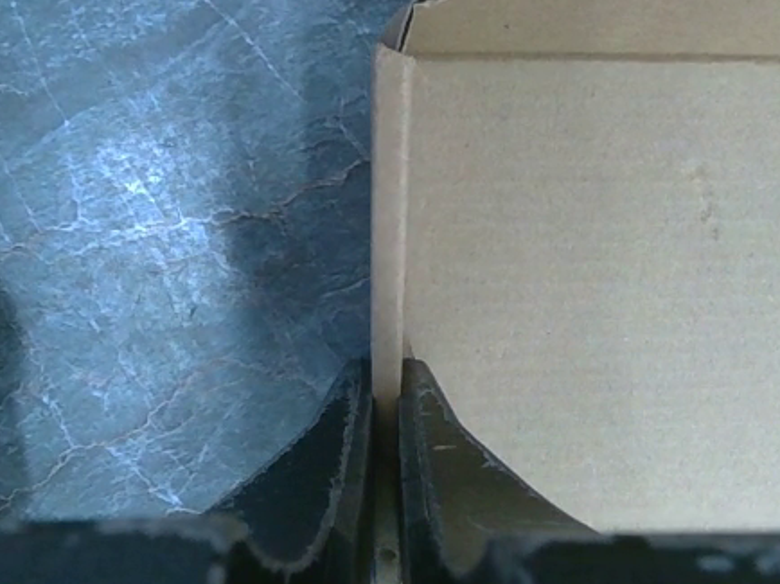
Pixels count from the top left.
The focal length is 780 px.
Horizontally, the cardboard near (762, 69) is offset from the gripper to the right.
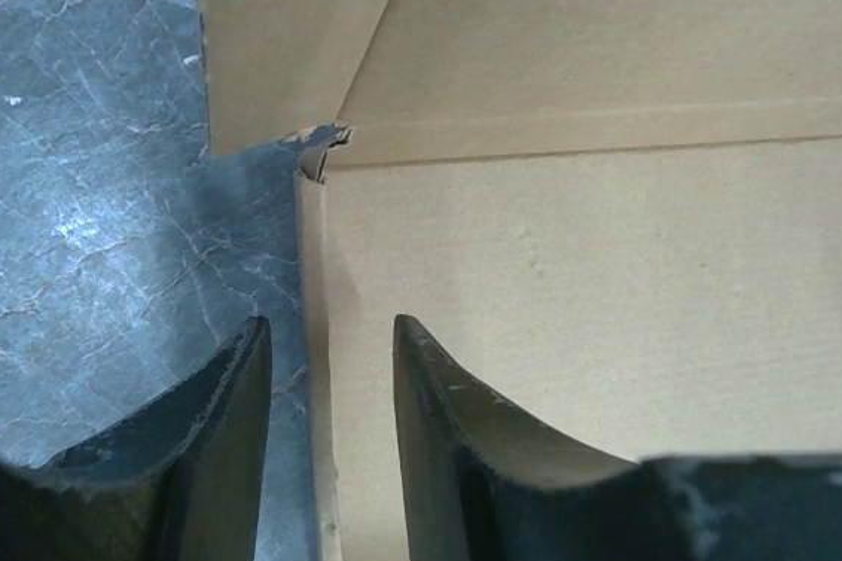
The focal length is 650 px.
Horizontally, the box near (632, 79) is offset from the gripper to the right.
